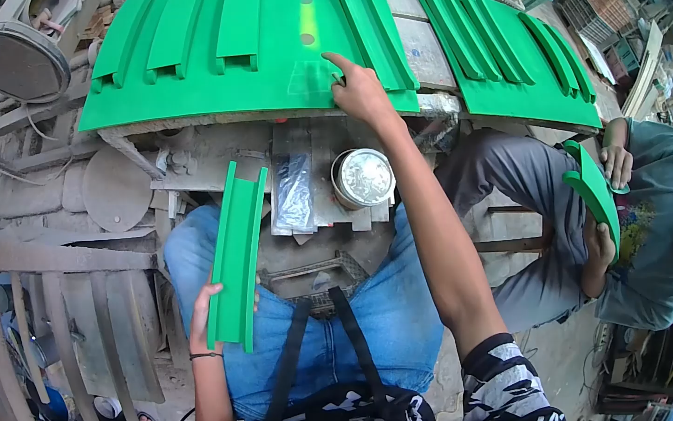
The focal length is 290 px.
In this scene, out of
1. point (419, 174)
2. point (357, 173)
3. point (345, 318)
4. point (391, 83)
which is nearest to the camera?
point (419, 174)

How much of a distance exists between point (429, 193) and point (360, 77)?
167 mm

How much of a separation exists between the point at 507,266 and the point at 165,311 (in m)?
1.39

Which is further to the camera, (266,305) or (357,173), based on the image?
(357,173)

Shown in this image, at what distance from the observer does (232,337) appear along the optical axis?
0.38 metres

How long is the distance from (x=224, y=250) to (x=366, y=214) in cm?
40.5

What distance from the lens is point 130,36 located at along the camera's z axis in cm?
35.4

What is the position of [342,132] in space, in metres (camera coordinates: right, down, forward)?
(0.019, -0.213, 0.771)

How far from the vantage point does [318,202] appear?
70.9cm

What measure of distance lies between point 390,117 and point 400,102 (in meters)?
0.13

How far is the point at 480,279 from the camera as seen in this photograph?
275 millimetres

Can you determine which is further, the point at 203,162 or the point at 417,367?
the point at 203,162

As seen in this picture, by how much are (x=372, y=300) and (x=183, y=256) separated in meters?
0.34

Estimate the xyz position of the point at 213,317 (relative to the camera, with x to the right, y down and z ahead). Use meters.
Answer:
(-0.169, 0.156, 0.360)

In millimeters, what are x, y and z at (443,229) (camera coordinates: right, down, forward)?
(115, 21, 291)

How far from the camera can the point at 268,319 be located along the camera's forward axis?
44.2 centimetres

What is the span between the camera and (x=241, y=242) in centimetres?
43.6

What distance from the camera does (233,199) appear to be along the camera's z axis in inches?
17.54

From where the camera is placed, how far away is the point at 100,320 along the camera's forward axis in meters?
0.39

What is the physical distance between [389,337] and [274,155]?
498 mm

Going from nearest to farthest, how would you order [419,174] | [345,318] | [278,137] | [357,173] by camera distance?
[419,174] < [345,318] < [357,173] < [278,137]

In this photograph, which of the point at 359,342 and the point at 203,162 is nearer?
the point at 359,342

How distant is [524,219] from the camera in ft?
3.83
